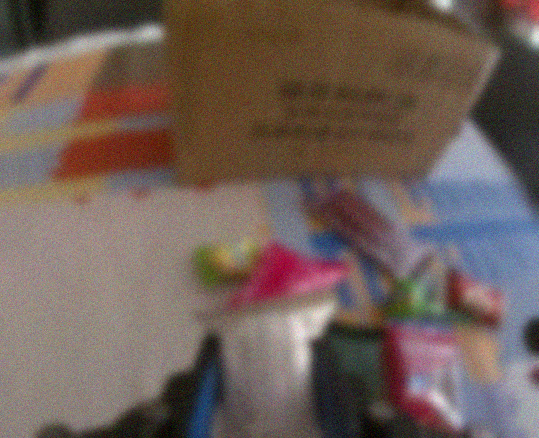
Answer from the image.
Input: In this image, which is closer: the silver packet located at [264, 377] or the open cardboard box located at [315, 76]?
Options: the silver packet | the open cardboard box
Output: the silver packet
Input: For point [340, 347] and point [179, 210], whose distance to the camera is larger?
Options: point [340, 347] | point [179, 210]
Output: point [179, 210]
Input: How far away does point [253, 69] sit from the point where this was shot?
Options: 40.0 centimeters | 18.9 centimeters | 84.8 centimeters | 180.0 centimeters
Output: 18.9 centimeters
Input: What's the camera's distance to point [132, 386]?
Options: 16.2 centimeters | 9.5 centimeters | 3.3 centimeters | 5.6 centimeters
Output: 16.2 centimeters
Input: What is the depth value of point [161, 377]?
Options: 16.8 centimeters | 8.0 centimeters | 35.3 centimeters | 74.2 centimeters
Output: 16.8 centimeters
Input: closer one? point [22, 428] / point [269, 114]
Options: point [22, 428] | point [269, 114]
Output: point [22, 428]
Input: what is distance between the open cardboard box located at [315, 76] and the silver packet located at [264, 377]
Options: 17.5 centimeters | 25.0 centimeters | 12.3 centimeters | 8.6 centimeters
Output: 17.5 centimeters
